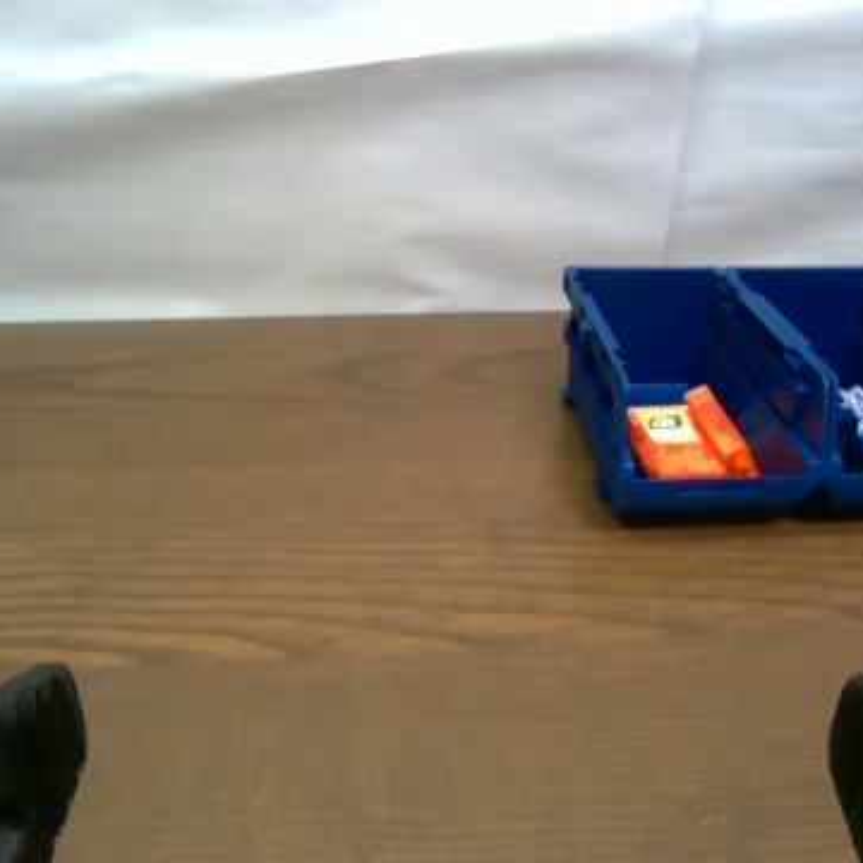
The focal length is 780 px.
**How far in the gripper's pointing direction does the orange box at (691, 437) lie beyond the fingertips?
[a] 25.3 inches
[b] 11.6 inches
[c] 17.1 inches
[d] 37.3 inches**
[b] 11.6 inches

**Quick one: lateral offset from the jaws to the tray at (770, 360)?
[a] right by 5.9 inches
[b] left by 5.9 inches**
[a] right by 5.9 inches

**What is the projected distance from the fingertips to the tray at (770, 360) along the approach direction?
[a] 7.3 inches
[b] 12.4 inches
[c] 4.3 inches**
[b] 12.4 inches

**What's the sideways correction so the jaws line up with the orange box at (691, 437)?
[a] right by 4.3 inches
[b] left by 4.3 inches**
[a] right by 4.3 inches

